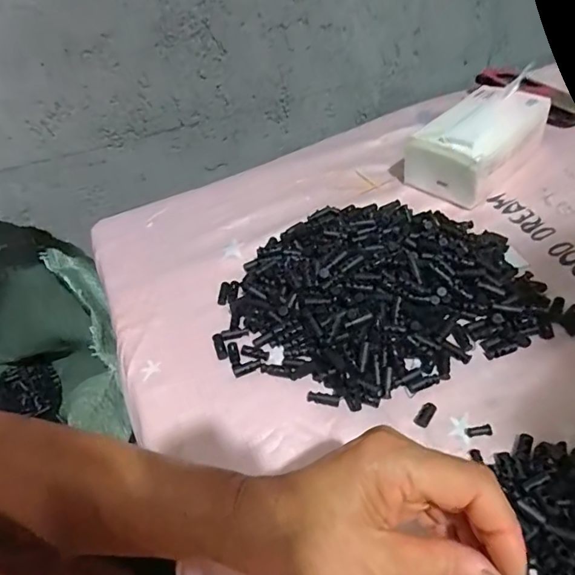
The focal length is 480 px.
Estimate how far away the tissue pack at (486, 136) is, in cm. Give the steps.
Opposite edges: (418, 189), (549, 98)
Real span: about 18.5 cm
Apparent span = sqrt((549 - 418)^2 + (189 - 98)^2) = 160 px
Depth = focal length * real span / apparent span = 480 * 18.5 / 160 = 55.5 cm
